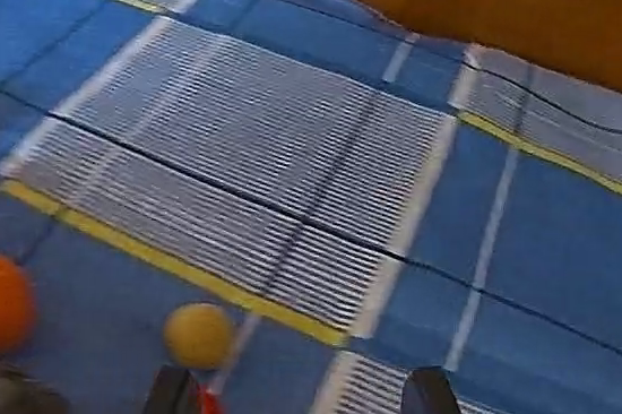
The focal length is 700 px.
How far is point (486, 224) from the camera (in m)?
0.318
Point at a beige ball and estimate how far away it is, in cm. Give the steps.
Location: (198, 336)
Endpoints: (164, 337), (234, 337)
Size in pixels = 234 − 164 = 70 px
Actual size ≈ 2.5 cm
Distance = focal length × actual size ÷ size in pixels = 700 × 2.5 ÷ 70 = 25.0 cm
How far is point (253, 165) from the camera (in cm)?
32.4
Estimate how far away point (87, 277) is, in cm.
27.0
